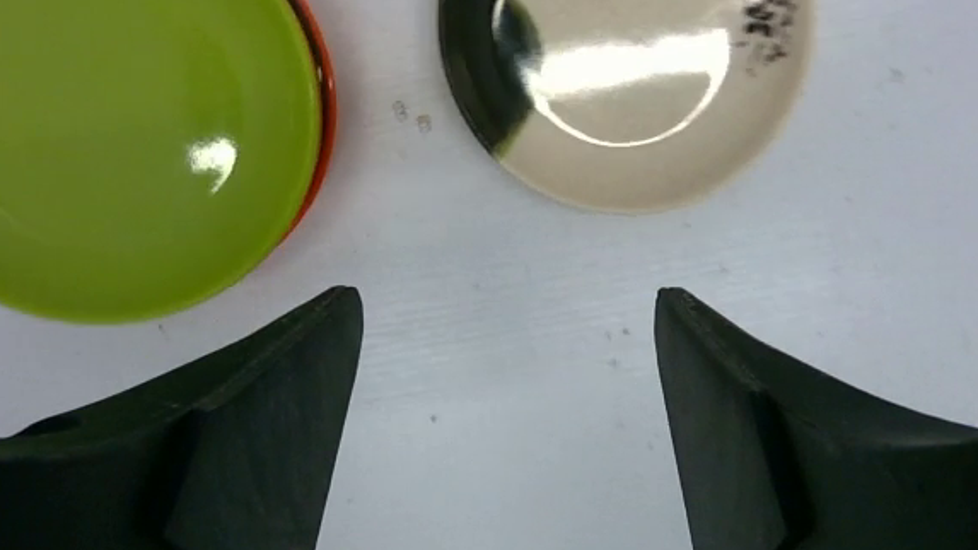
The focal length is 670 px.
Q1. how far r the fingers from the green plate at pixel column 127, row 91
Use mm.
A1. 188

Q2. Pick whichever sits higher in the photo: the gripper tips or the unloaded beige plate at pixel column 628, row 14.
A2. the unloaded beige plate at pixel column 628, row 14

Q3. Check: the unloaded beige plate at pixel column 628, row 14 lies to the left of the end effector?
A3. no

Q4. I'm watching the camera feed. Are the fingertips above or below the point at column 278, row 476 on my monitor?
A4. above

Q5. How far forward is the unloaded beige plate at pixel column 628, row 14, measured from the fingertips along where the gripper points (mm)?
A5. 165

